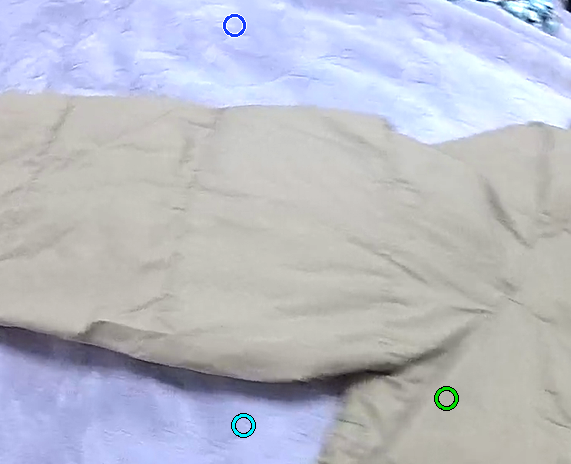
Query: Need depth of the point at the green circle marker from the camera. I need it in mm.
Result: 180 mm
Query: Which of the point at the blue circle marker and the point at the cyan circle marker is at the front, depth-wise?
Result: the point at the cyan circle marker
